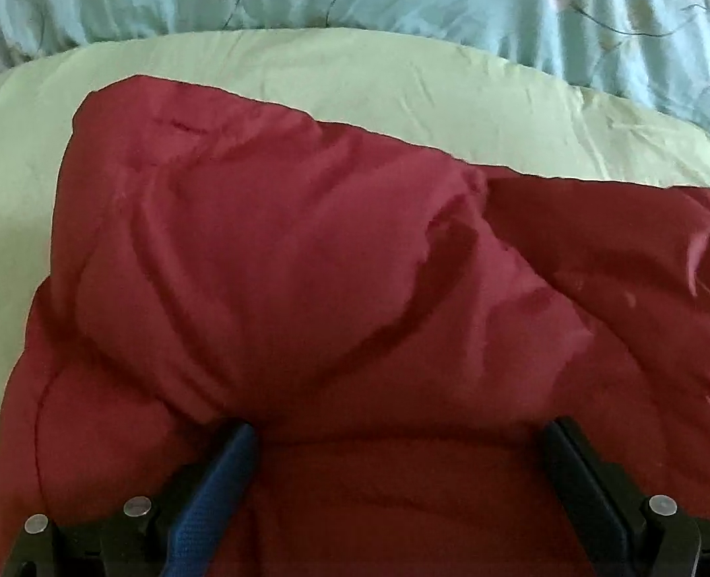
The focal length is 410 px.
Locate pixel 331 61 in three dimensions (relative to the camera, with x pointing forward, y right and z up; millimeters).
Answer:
(418, -31, 255)

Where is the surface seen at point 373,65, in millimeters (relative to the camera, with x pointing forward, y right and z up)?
(414, 16, 247)

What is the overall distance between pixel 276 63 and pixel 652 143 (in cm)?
46.5

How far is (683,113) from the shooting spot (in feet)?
1.154

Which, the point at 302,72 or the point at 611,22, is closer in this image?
the point at 611,22

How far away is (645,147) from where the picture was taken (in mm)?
394

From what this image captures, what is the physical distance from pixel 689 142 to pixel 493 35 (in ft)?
0.956

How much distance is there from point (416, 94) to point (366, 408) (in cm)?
39.2

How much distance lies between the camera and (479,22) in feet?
1.146

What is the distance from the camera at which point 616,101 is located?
0.376 metres

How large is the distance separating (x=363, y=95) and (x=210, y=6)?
0.221m

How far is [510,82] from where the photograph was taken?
398 millimetres

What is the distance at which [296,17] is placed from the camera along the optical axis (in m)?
0.383

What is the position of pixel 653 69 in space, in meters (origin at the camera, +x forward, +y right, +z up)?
(0.328, 0.328, 0.251)

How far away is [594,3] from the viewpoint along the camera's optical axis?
0.976 feet

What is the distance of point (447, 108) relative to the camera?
0.401m

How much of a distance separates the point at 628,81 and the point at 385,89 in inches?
11.08

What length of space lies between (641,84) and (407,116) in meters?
0.280

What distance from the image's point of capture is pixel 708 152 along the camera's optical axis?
1.222ft
